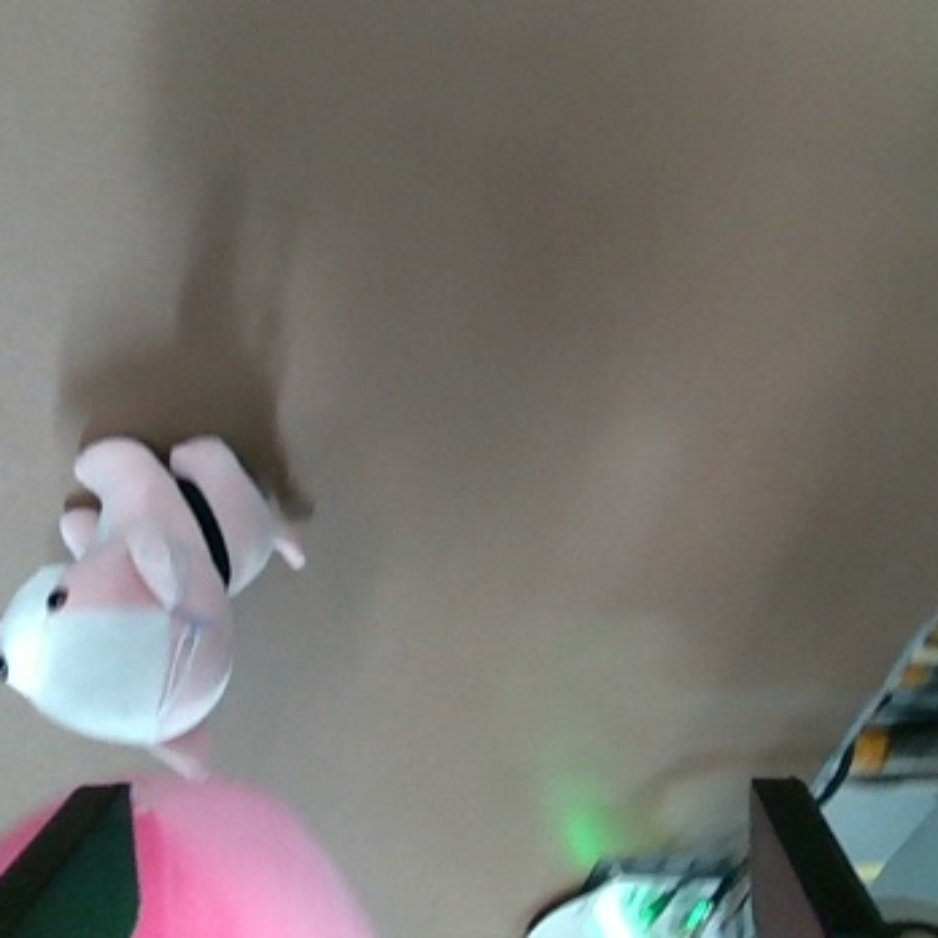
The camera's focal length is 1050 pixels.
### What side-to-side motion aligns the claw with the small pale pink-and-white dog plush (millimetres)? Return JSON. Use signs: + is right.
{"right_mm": -173}

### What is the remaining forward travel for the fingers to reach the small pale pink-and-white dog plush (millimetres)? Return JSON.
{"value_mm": 325}

